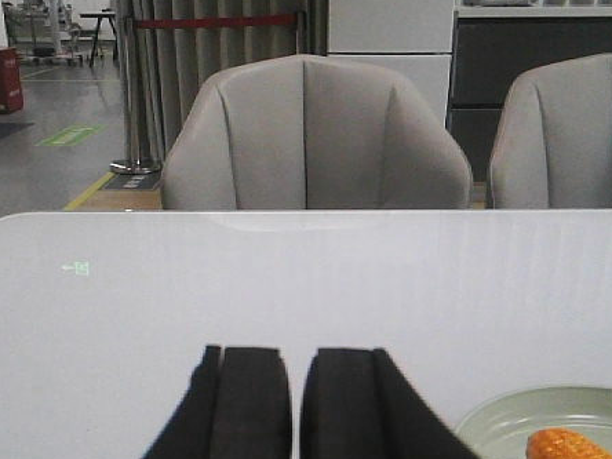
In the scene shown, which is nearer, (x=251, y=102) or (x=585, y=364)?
(x=585, y=364)

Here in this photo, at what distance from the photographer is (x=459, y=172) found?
41.50 inches

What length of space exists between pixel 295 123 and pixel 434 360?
0.696 meters

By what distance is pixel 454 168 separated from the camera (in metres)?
1.056

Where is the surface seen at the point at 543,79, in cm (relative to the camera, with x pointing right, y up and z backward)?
(40.3, 25.4, -116.0)

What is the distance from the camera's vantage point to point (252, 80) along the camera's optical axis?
1.122m

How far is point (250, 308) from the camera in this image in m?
0.610

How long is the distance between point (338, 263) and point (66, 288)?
0.890 feet

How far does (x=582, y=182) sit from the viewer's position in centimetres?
115.9

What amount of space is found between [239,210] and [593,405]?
2.477 ft

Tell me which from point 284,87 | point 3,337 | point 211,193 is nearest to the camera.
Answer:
point 3,337

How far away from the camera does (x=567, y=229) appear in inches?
31.75

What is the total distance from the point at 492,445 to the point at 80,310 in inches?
14.81

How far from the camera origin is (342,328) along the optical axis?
0.572 meters

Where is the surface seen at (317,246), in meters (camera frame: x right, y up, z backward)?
(0.013, -0.019, -0.761)

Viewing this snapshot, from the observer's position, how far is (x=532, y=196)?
1117mm

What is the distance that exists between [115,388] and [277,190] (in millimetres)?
682

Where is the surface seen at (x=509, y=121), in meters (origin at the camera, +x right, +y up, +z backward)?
(0.334, 0.177, -1.121)

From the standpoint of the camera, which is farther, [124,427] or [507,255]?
[507,255]

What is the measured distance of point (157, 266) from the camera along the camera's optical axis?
698mm

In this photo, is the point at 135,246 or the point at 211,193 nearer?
the point at 135,246

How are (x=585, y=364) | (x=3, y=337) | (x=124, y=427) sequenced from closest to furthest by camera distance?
(x=124, y=427) < (x=585, y=364) < (x=3, y=337)

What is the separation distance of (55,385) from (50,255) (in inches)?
10.49
